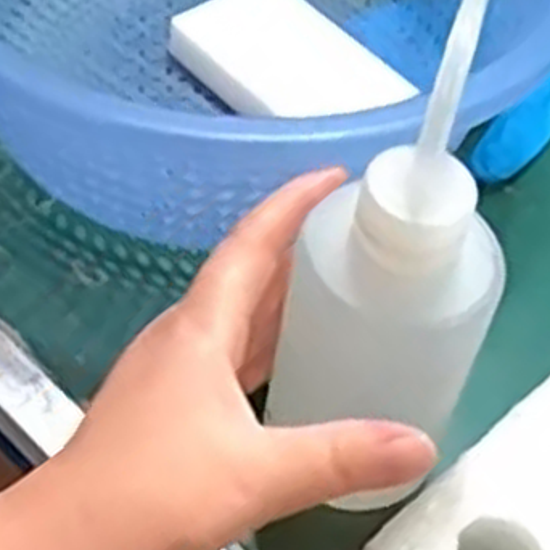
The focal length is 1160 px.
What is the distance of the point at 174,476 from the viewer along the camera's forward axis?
0.317 m

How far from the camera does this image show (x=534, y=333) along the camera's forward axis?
47.0cm

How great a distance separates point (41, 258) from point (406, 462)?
191 mm

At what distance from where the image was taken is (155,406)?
32.6 cm

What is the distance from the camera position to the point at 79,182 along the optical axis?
431 millimetres

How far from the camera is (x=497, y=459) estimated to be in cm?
38.4

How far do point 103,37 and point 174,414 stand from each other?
0.871 feet

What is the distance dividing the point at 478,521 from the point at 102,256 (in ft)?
0.588

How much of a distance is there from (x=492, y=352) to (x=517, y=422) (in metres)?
0.073

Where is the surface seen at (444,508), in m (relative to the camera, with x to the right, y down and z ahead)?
(0.053, 0.072, 0.368)

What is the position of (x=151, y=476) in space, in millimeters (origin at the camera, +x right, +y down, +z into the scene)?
(-33, 55, 318)

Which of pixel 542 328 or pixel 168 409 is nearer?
pixel 168 409

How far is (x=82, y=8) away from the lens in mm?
555

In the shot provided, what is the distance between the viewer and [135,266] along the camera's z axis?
45.6 centimetres

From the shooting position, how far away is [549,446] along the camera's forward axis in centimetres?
39.1

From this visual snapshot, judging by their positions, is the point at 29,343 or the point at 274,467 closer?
the point at 274,467

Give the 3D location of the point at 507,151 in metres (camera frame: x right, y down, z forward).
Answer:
(0.100, -0.053, 0.504)

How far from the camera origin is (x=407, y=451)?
330 mm

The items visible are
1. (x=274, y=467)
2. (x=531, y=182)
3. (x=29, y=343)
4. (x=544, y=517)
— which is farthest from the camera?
(x=531, y=182)

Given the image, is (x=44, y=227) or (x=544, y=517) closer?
(x=544, y=517)

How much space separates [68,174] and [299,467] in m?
0.166

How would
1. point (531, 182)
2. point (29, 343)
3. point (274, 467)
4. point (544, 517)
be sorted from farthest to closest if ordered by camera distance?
point (531, 182) → point (29, 343) → point (544, 517) → point (274, 467)

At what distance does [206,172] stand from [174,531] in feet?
0.436
